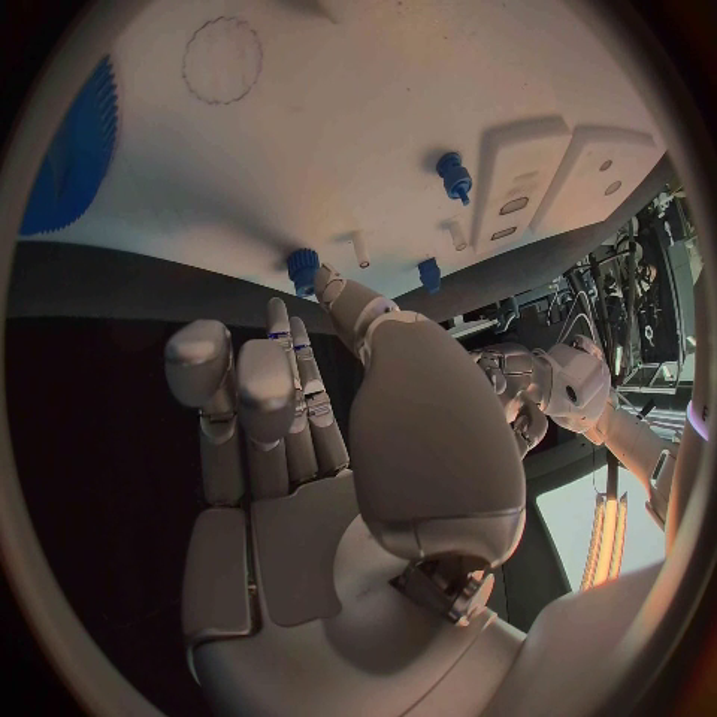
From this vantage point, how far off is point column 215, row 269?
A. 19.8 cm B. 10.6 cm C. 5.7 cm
B.
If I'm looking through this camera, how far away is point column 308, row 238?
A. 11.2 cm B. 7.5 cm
A.
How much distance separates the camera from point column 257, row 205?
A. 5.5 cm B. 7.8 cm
B.
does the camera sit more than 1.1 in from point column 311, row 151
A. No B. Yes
B.
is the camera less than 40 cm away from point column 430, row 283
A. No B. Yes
B.
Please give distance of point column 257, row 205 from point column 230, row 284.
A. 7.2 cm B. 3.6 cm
A.
